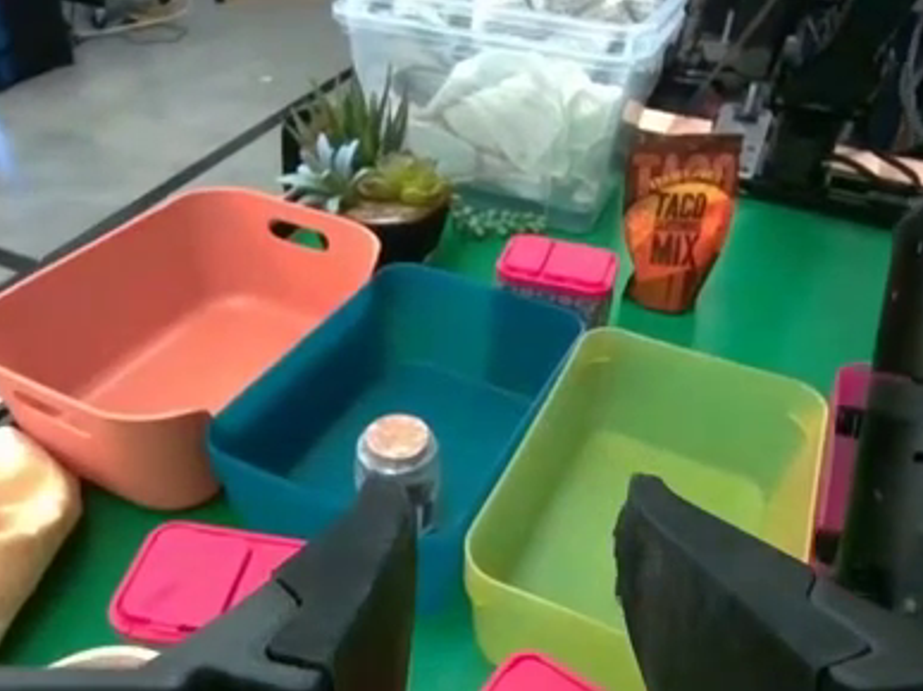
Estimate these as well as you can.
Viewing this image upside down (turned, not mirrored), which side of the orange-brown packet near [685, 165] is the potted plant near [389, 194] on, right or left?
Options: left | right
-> right
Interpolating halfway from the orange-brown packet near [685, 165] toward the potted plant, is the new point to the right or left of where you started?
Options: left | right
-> left
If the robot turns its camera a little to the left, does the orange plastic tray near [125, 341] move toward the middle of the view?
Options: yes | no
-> yes
